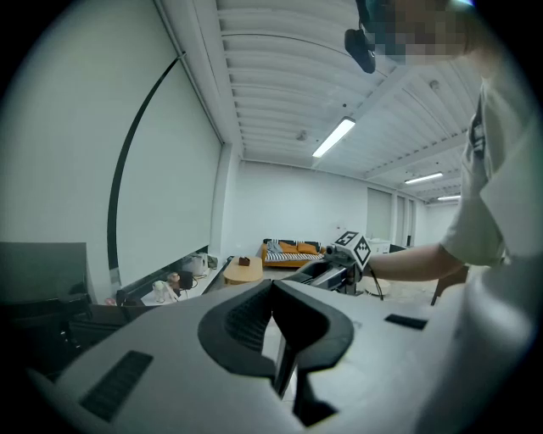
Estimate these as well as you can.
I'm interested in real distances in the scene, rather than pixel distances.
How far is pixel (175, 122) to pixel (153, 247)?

Somewhere around 3.9 feet.

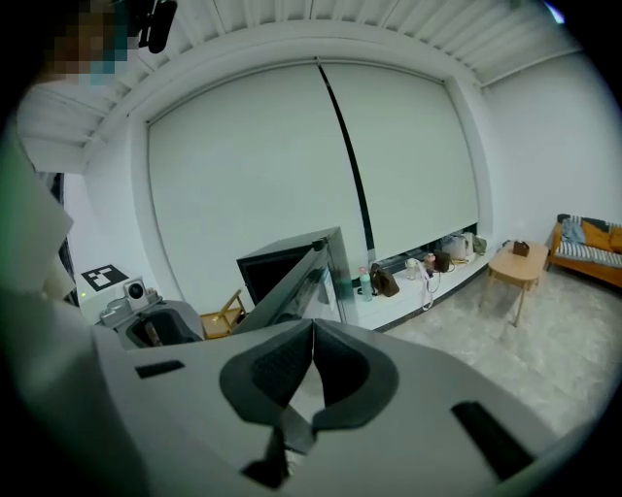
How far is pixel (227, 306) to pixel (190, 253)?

Somewhere around 2.1 feet.

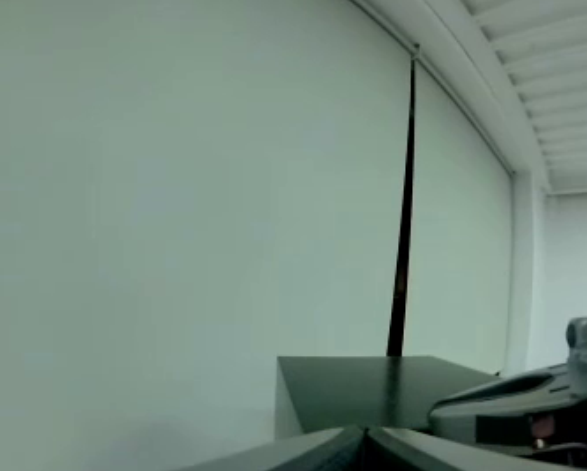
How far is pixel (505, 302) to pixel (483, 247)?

Somewhere around 2.4 feet.

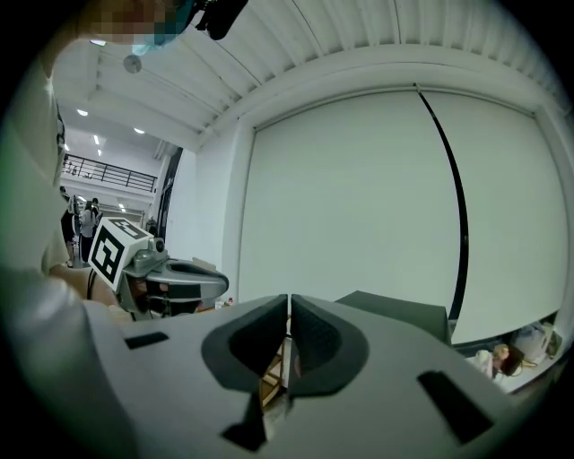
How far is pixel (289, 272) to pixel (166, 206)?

Somewhere around 16.2 feet.

